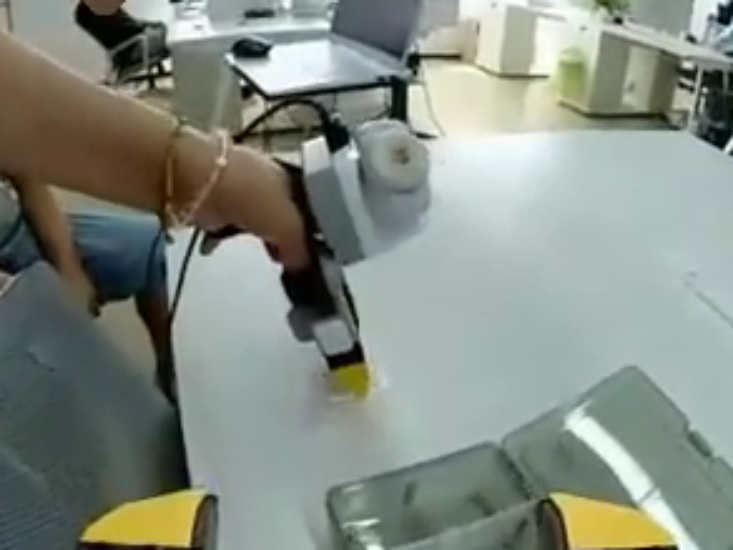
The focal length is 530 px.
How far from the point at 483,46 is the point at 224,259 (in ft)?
15.930

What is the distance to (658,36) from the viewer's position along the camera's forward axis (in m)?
3.755

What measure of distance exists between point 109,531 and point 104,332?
304 millimetres

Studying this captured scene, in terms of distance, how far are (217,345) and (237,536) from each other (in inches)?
7.70

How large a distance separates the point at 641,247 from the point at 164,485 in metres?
0.634

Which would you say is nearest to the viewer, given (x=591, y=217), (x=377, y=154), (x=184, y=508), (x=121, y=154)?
(x=184, y=508)

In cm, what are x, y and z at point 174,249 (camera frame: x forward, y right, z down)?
(59.7, -22.6, -2.9)

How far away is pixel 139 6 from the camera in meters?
3.707

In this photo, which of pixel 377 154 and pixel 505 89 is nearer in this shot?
pixel 377 154

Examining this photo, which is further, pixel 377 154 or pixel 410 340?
pixel 410 340

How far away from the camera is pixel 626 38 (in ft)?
11.339

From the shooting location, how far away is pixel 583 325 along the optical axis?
511mm

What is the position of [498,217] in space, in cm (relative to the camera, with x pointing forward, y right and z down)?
(69.7, 17.8, -7.7)

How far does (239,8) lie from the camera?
8.206 feet

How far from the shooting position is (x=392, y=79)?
0.882m

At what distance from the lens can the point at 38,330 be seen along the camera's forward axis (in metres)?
0.285

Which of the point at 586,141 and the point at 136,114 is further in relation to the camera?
the point at 586,141

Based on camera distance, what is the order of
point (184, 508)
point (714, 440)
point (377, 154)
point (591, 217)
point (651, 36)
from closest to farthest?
1. point (184, 508)
2. point (377, 154)
3. point (714, 440)
4. point (591, 217)
5. point (651, 36)

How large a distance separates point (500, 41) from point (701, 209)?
426.3 cm

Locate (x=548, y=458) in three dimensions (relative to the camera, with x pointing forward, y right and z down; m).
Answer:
(0.324, 0.121, 0.122)

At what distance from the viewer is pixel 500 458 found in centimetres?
32.2

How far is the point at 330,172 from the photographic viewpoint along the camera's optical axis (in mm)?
298

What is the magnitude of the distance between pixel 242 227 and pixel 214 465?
179 millimetres
